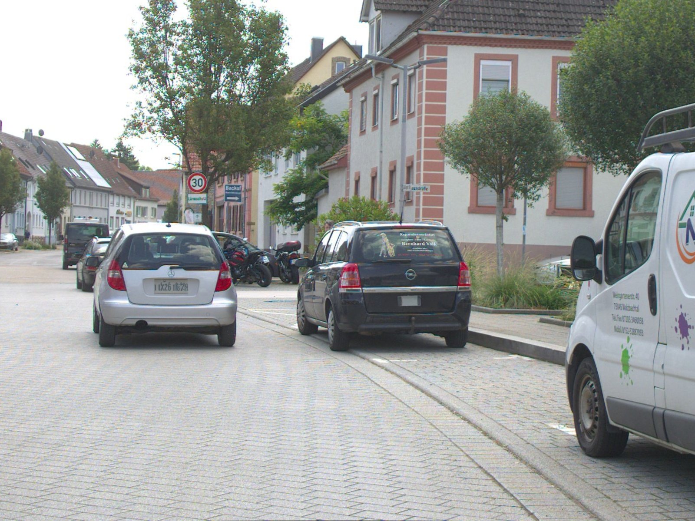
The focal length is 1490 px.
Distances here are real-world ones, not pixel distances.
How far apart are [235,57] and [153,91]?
3.29 m

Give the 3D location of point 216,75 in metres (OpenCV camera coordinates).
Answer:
(-3.76, -5.29, 42.71)

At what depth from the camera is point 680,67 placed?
728 inches

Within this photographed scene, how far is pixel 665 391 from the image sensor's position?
27.5 feet

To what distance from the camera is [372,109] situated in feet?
172

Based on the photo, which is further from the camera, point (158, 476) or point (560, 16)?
point (560, 16)

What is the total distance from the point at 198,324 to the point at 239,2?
87.3ft

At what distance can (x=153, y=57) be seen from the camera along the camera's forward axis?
43.8 m

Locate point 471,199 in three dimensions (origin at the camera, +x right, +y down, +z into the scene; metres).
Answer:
(3.51, -1.73, 42.23)

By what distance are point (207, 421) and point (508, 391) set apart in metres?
3.25

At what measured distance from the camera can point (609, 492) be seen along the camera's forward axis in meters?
8.53

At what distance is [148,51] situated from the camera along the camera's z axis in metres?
43.6

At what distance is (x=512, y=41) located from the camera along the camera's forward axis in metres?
42.1

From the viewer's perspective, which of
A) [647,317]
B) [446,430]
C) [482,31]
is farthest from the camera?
[482,31]

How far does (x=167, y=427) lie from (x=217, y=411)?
41.9 inches

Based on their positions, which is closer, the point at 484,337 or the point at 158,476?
the point at 158,476

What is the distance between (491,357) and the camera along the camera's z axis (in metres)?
17.5

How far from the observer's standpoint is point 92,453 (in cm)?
1013

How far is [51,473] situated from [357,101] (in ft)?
184

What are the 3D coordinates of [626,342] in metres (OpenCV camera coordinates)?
(1.70, 0.49, 9.09)

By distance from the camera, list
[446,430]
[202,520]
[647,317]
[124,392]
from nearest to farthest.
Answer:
[202,520] < [647,317] < [446,430] < [124,392]

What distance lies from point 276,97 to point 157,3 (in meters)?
4.80

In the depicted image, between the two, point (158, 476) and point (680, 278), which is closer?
point (680, 278)
